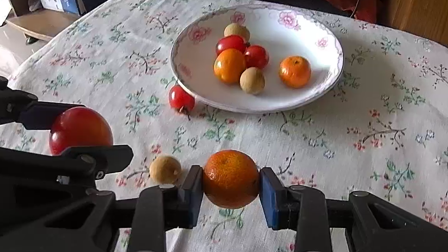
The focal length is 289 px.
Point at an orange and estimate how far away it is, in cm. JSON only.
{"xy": [230, 179], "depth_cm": 13.0}
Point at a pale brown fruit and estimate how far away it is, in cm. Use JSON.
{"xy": [164, 167], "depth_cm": 22.4}
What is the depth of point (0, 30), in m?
1.106
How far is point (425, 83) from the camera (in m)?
0.282
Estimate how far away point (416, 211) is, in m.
0.189
